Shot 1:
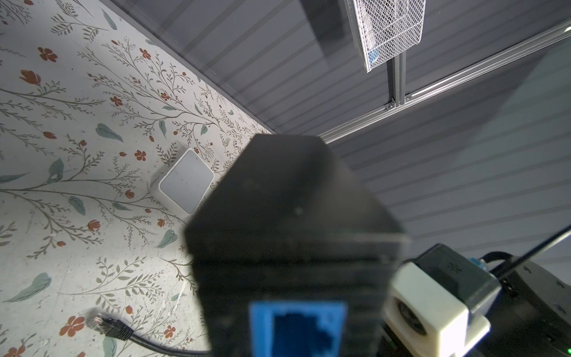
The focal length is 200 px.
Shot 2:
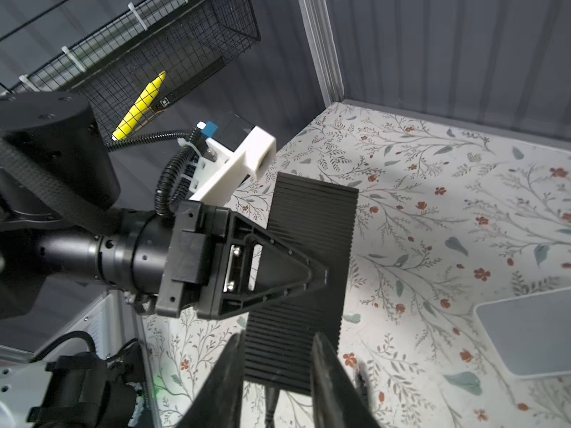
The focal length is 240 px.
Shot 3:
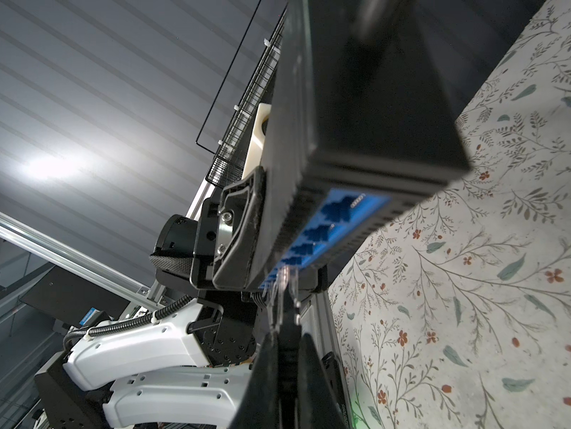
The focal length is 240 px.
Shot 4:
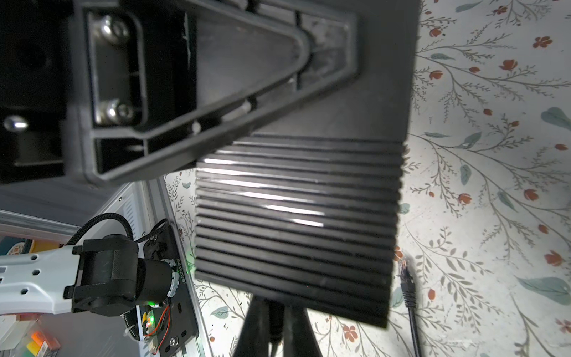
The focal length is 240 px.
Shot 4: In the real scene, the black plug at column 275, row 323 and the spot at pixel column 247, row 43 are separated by 8 cm, point to point.
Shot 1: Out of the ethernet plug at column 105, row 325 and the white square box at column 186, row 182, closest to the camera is the ethernet plug.
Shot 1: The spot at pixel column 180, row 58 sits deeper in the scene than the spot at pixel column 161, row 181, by 16 cm.
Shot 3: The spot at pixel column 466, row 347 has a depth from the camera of 26 cm.
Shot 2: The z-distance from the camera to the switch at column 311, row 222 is 18 cm.
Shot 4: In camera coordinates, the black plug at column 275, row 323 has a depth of 8 cm.
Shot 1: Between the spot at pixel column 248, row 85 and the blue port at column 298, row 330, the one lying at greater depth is the spot at pixel column 248, row 85.
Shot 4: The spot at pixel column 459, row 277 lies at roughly 25 cm from the camera.
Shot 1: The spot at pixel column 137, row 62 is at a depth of 35 cm.
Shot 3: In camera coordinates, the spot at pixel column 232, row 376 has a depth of 35 cm.
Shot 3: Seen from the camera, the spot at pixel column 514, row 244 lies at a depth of 27 cm.
